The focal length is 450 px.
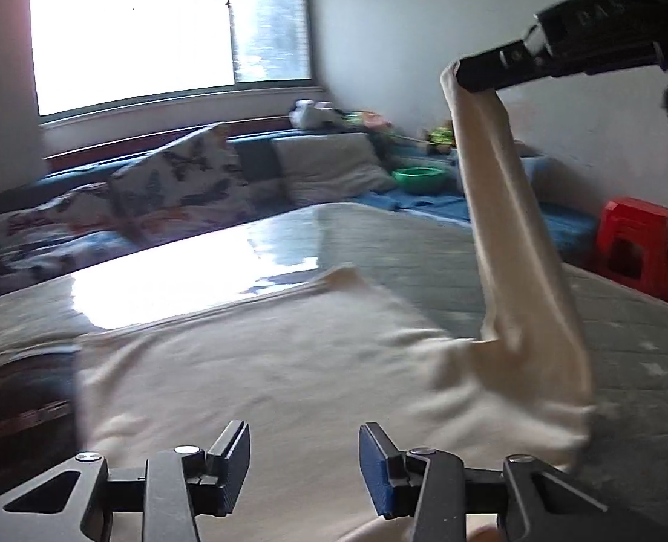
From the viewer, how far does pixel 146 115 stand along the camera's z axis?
2.502 metres

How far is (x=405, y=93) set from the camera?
2643 millimetres

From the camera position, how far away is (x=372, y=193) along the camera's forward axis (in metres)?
2.299

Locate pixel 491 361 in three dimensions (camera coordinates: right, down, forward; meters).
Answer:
(0.109, 0.060, 0.291)

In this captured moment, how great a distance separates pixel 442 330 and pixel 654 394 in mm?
184

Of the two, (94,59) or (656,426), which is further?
(94,59)

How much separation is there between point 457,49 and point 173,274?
231.2cm

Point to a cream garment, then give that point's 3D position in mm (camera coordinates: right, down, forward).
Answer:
[277, 357], at (-43, 66, 335)

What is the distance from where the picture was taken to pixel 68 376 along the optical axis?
12.72 inches

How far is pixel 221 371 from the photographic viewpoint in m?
0.318

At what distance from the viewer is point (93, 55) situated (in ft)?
7.525

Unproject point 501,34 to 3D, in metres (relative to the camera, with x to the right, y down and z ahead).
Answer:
(0.881, -1.251, 1.990)

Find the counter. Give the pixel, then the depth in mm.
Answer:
[664, 346], 322 mm

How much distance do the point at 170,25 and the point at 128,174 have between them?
1.412 meters

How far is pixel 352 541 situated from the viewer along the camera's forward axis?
173mm

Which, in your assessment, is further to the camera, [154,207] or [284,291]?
[154,207]

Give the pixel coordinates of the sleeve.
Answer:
(520, 237)

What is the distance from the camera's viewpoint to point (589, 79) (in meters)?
1.691

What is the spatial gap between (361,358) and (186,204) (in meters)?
1.791

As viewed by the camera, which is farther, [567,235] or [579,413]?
[567,235]
